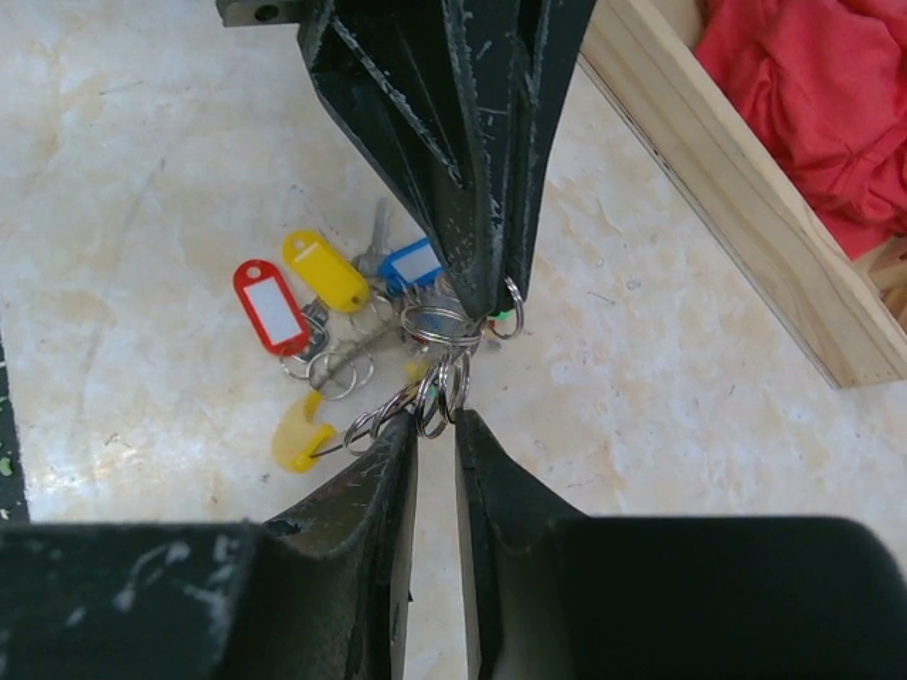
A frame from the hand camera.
Query: Would a sideways shift to the camera's right take the gripper away from or toward the yellow tag at (301, 435)?
Result: away from
Query: After exchanging the two side halves of this picture, would the left half contain the part of the red cloth at (811, 71)?
Result: yes
Query: Is the red tag at (278, 322) closer to the image's left edge than to its right edge?
Result: yes
Query: Suppose you stand behind the camera facing the same way. Which shoulder, right or left, is the yellow tag at (301, 435) closer to?
Result: left
Query: After exchanging the two side halves of this picture, would the left half contain the red tag at (278, 322)?
Result: no
Query: Could the gripper sweep through the whole left half of the photo and hit the part of the red cloth at (811, 71)?
Result: no
